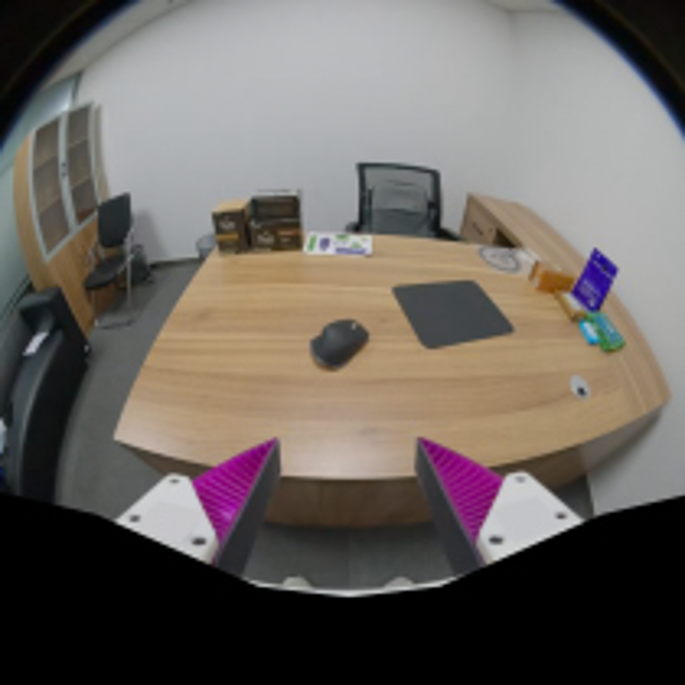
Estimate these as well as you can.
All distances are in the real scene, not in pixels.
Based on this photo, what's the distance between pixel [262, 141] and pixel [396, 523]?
2.186 m
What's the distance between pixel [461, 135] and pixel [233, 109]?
1.546 m
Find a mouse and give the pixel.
[337, 344]
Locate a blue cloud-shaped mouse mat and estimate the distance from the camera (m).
not in frame
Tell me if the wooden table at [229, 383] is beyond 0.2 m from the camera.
yes
